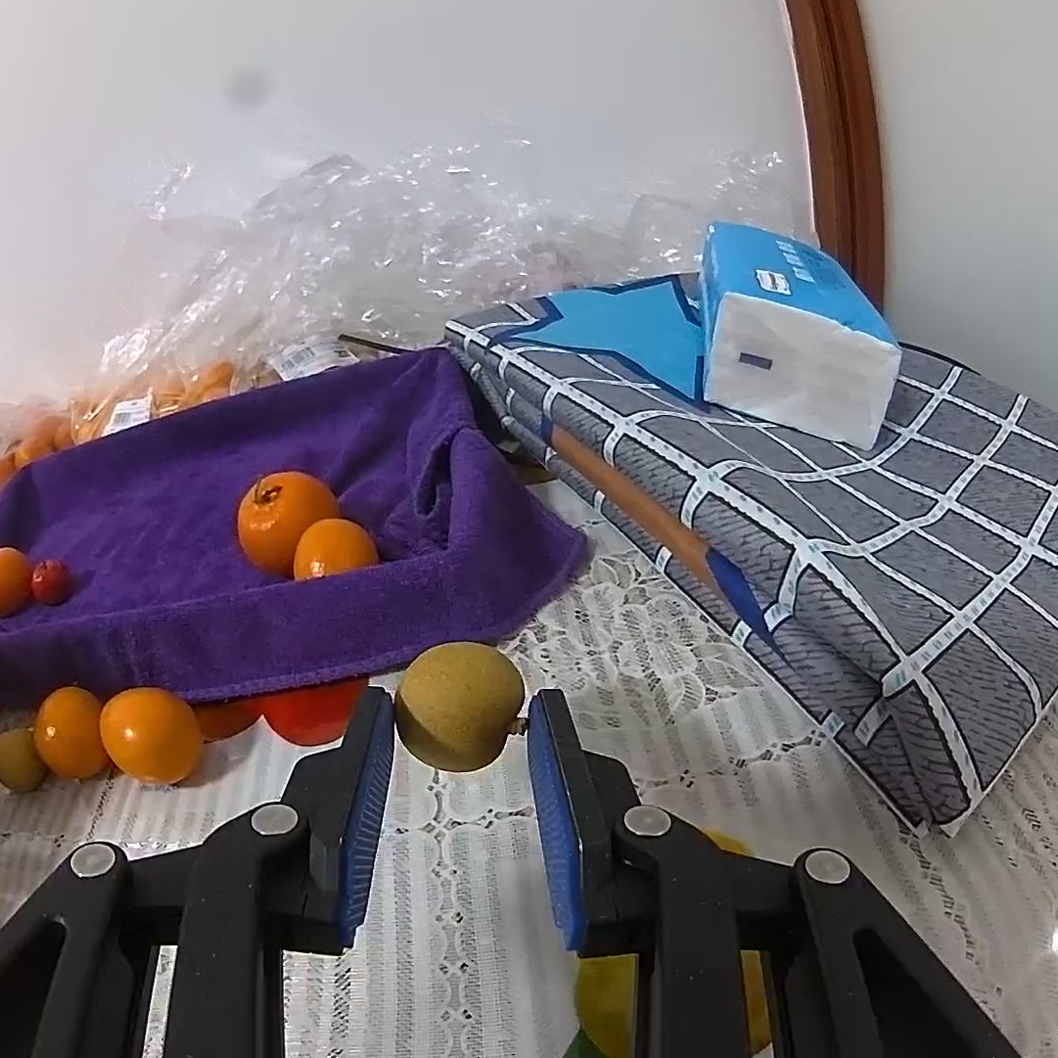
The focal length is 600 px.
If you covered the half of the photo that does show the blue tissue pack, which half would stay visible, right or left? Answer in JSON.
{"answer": "left"}

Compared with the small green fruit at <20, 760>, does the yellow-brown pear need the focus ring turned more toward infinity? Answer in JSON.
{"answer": "no"}

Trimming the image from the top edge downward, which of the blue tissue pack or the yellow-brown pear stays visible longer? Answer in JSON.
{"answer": "the yellow-brown pear"}

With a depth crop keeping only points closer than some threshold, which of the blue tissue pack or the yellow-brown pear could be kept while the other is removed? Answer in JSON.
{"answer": "the yellow-brown pear"}

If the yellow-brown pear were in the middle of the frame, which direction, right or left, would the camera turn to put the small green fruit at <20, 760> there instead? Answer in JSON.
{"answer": "left"}

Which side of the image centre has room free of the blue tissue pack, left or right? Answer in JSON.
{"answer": "left"}

